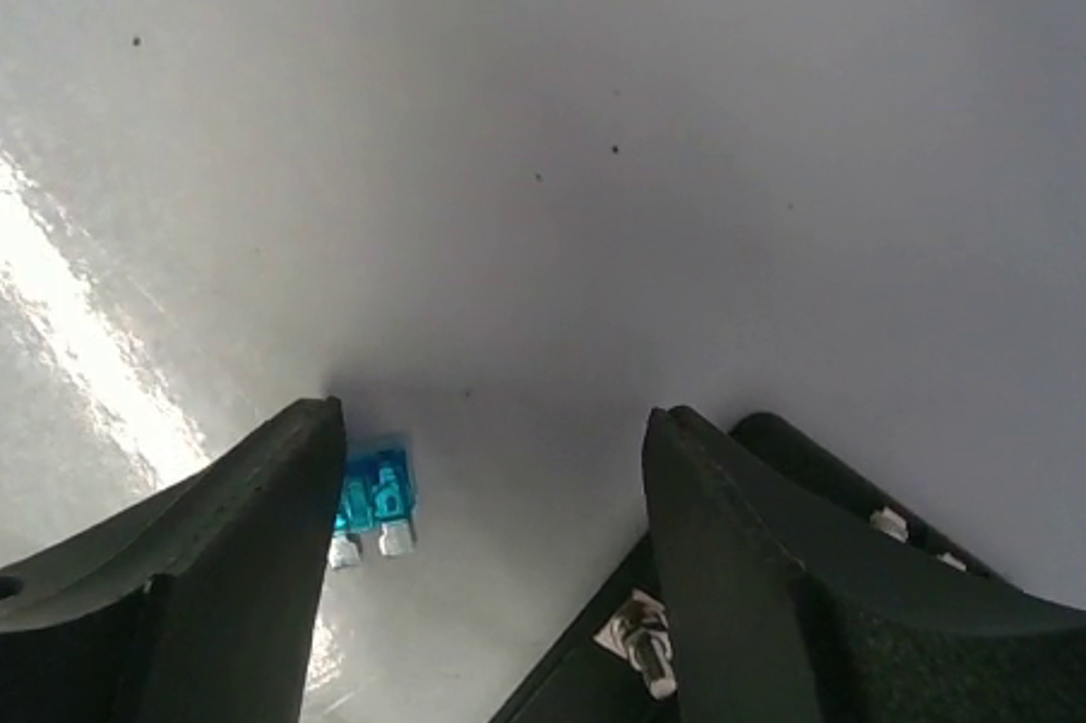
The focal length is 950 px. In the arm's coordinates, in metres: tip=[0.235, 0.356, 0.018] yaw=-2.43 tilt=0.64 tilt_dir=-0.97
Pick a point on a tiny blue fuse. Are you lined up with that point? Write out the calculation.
Tiny blue fuse: at (378, 500)
Where the gripper would land if lowered vertically: (474, 411)
Gap right in the image ≈ -0.016 m
Gap up in the image ≈ -0.013 m
Image right, in the arm's axes = (cos(yaw), sin(yaw)) = (cos(-2.43), sin(-2.43)) = (-0.757, -0.653)
Image up, in the arm's axes = (-sin(yaw), cos(yaw)) = (0.653, -0.757)
Move = gap right · image right + gap up · image up = -0.016 · (-0.757, -0.653) + (-0.013) · (0.653, -0.757) = (0.004, 0.020) m
Target = tip + move = (0.235, 0.356) + (0.004, 0.020) = (0.239, 0.376) m
Distance to move = √(0.004² + 0.020²) = 0.02040 m
Lined up (within 0.02 m)? 0.02040 ≥ 0.02, so no
